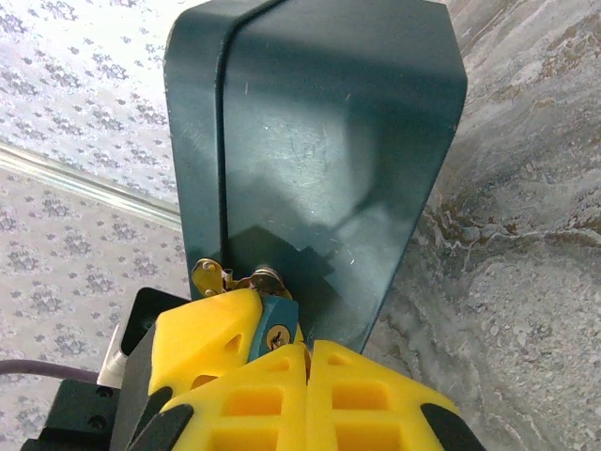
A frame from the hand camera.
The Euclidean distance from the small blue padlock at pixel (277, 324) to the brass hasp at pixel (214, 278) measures 3.3 centimetres.
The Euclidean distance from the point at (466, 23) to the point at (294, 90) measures 24.5 centimetres.
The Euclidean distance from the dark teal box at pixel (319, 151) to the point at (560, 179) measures 11.9 centimetres.
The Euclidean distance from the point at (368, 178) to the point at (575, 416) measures 10.5 centimetres.
